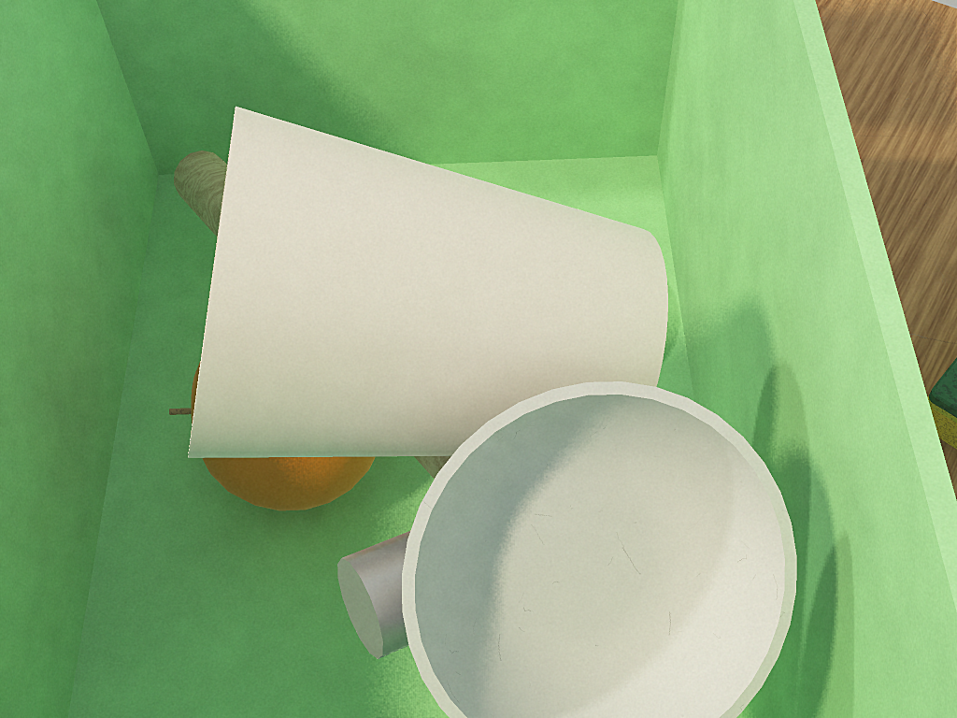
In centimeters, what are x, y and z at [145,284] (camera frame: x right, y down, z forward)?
(-15.5, -3.5, 55.8)

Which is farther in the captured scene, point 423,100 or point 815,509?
point 423,100

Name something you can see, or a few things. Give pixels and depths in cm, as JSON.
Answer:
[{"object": "cup", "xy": [403, 301], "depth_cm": 28.0}]

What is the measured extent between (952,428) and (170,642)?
0.324m

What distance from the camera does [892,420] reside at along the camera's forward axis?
0.860 feet

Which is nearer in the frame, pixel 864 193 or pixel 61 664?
pixel 864 193

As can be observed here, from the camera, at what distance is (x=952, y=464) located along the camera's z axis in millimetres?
497

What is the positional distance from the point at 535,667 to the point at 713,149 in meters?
0.229

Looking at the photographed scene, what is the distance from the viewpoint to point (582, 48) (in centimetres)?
53.7

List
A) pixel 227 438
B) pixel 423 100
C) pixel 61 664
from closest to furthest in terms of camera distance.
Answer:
pixel 227 438 < pixel 61 664 < pixel 423 100

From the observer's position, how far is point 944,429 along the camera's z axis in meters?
0.495

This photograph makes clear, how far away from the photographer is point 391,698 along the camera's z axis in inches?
17.48

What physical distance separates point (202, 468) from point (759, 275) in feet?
0.812

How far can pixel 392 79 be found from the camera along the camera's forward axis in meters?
0.550

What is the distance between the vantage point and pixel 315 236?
0.901ft

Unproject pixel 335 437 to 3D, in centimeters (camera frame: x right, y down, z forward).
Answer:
(-3.5, 1.9, 29.4)

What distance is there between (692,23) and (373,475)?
226mm

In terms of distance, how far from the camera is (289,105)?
561mm
